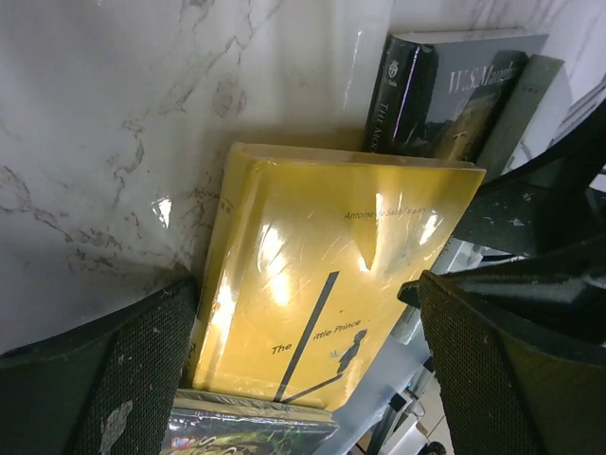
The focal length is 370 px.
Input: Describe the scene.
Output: A glossy yellow copy of The Little Prince sits between dark gripper fingers above a pale, marble-patterned surface. Other books, including a dark one with W. S. Maugham's name on it, are nearby. Some out-of-focus items are visible at the lower right.
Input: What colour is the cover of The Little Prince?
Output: The cover is yellow.
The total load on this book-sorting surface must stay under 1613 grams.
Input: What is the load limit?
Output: The load must stay under 1613 grams.
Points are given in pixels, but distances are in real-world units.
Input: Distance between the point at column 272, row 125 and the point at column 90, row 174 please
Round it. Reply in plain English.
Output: Measured point to point, the point at column 272, row 125 and the point at column 90, row 174 are 6 cm apart.
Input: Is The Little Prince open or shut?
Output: Shut
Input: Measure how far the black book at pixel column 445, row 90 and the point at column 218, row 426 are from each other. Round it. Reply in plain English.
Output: A straight line from the black book at pixel column 445, row 90 to the point at column 218, row 426 would be 18 cm long.
